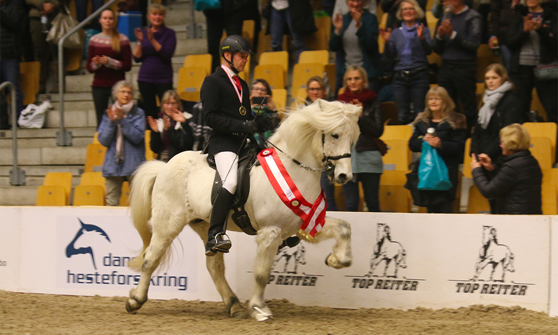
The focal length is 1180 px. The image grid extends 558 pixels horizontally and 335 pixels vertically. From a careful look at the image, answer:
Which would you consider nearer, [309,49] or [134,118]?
[134,118]

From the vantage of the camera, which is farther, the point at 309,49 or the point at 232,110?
the point at 309,49

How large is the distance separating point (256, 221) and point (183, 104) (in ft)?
25.7

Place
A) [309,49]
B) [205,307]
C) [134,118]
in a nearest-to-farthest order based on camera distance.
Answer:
1. [205,307]
2. [134,118]
3. [309,49]

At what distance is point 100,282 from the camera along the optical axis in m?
13.1

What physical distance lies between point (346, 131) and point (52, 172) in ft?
32.5

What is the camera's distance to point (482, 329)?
941 centimetres

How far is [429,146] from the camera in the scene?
12.7 m

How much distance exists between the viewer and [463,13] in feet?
49.7

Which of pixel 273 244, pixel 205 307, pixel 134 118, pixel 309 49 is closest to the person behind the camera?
pixel 273 244

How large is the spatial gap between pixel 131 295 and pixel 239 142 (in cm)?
186

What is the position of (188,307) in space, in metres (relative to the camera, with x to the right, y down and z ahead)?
(-0.92, 1.43, 12.08)

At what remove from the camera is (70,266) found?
13.3 metres

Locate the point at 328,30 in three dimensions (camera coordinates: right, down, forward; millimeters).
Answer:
(836, -2294, 19734)

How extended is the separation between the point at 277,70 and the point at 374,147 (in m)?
5.16

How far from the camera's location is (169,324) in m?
10.2

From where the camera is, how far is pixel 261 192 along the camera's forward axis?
1000 centimetres

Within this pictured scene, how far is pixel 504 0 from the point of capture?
1574cm

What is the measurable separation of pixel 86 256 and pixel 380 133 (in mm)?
3547

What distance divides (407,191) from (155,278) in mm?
3032

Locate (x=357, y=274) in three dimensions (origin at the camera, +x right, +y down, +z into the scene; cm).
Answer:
(78, 105, 1157)

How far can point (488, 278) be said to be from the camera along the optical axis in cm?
1073

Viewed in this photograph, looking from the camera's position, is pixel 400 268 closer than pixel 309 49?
Yes
